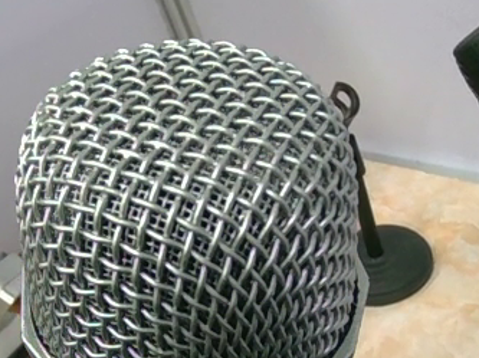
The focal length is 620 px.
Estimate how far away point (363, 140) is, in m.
0.870
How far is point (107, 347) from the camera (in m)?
0.082
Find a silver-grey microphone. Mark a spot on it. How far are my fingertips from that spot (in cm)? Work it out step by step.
Where the fingertips would meet: pixel (208, 346), depth ≈ 14.9 cm
Silver-grey microphone: pixel (196, 283), depth ≈ 7.7 cm
Forward = object depth − fingertip depth = 7.7 − 14.9 = -7.2 cm
Right of the fingertips ≈ 0.0 cm
Down from the fingertips ≈ -1.8 cm
Straight-line distance = √(forward² + right² + down²) = √((-7.2)² + 0.0² + (-1.8)²) = 7.4 cm
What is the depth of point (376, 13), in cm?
71.6
